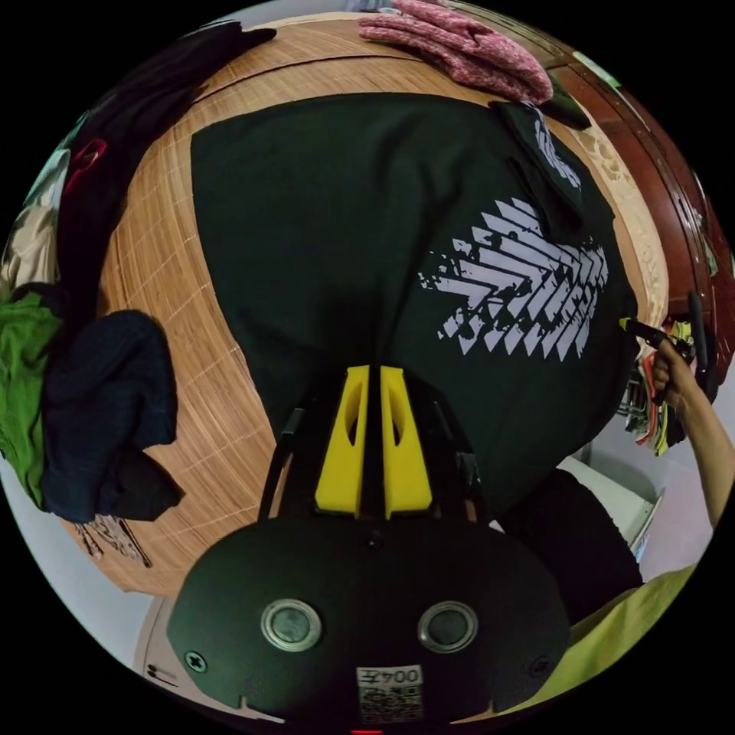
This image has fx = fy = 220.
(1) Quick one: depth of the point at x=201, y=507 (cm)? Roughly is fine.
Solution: Maybe 21 centimetres.
